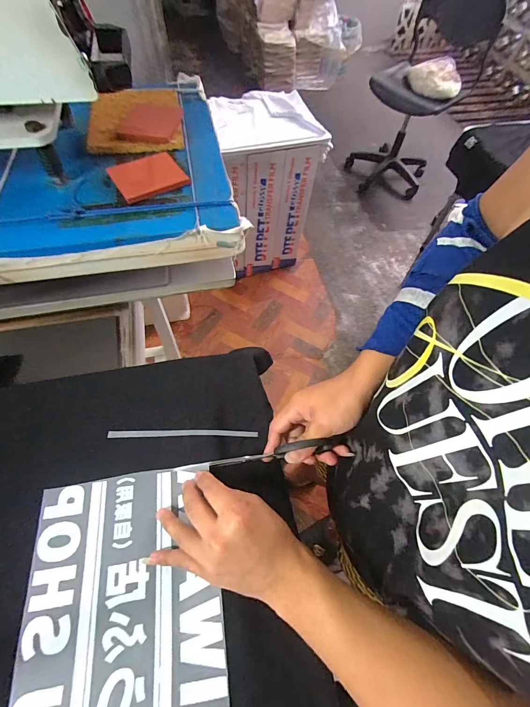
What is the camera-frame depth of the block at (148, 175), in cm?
43.9
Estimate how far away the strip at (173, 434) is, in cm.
39.8
